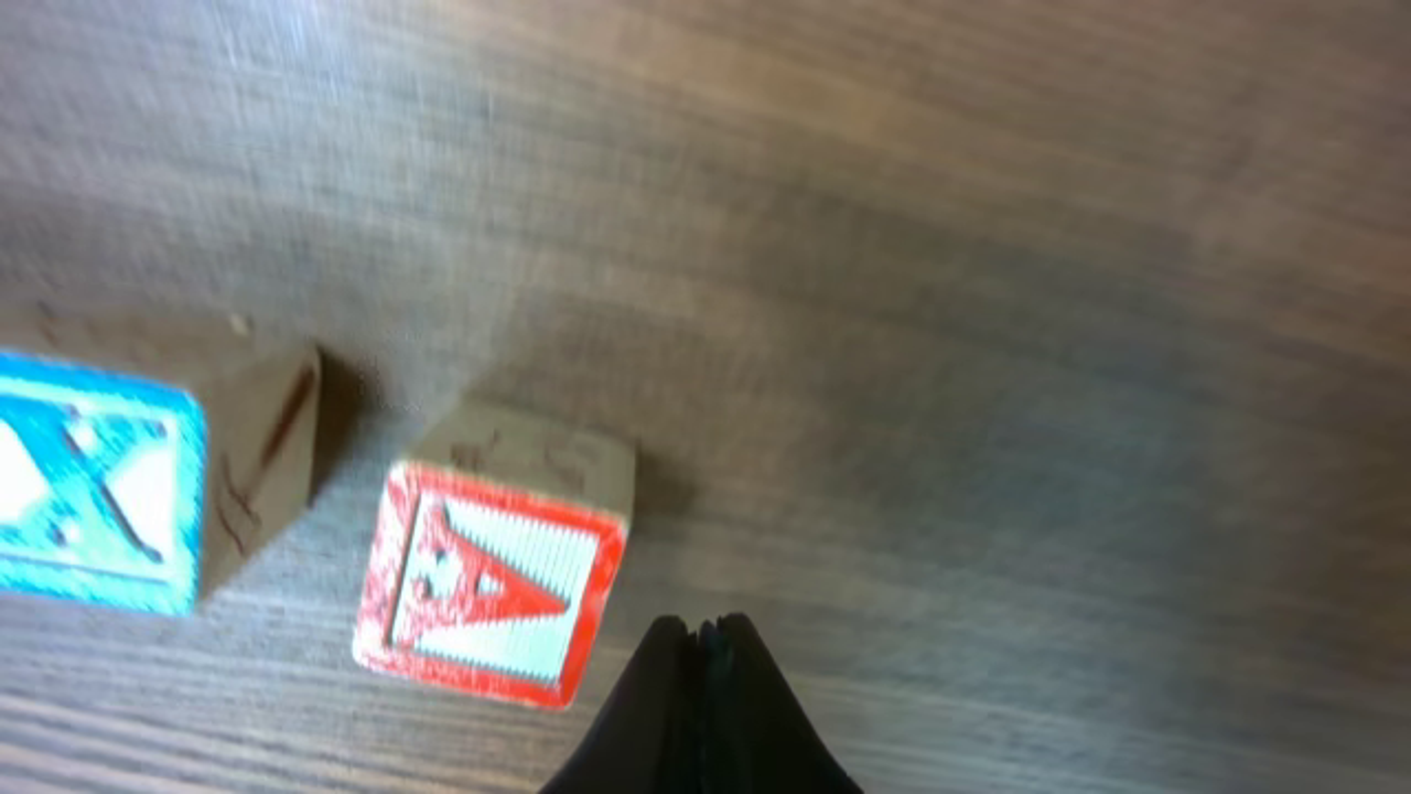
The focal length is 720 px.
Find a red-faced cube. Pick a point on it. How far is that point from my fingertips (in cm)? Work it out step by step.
Where the fingertips would meet: at (699, 652), depth ≈ 9.5 cm
Red-faced cube: at (508, 497), depth ≈ 8.7 cm
Forward = object depth − fingertip depth = 8.7 − 9.5 = -0.8 cm
Right of the fingertips ≈ -2.3 cm
Down from the fingertips ≈ -2.2 cm
Total distance = √(forward² + right² + down²) = √((-0.8)² + (-2.3)² + (-2.2)²) = 3.3 cm
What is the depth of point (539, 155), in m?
0.10
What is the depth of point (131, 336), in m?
0.10
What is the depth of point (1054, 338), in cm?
11.7
